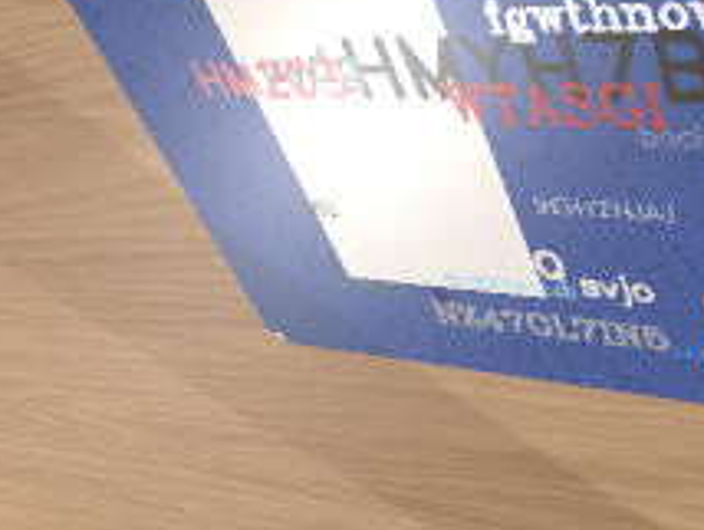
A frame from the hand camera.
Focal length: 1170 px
### Please give distance of the spot at pixel column 412, row 80 from the spot at pixel column 310, row 156.
A: 159 mm B: 102 mm C: 247 mm D: 65 mm
D

### What margin of depth does the spot at pixel column 389, row 426 have over the spot at pixel column 412, row 80?
A: 160 mm B: 243 mm
A

### How much is the distance from the spot at pixel column 699, row 241 to the spot at pixel column 432, row 274?
A: 47 mm B: 72 mm C: 30 mm D: 112 mm
D

### Estimate depth: the spot at pixel column 310, row 156.
A: 599 mm B: 415 mm
B

### Checking: how far is the spot at pixel column 432, row 274 from my camera right now?
A: 426 mm B: 886 mm C: 1842 mm D: 3829 mm
A

### The spot at pixel column 699, row 241 vs the spot at pixel column 34, row 37: is the first one farther from the camera?
A: No B: Yes
A

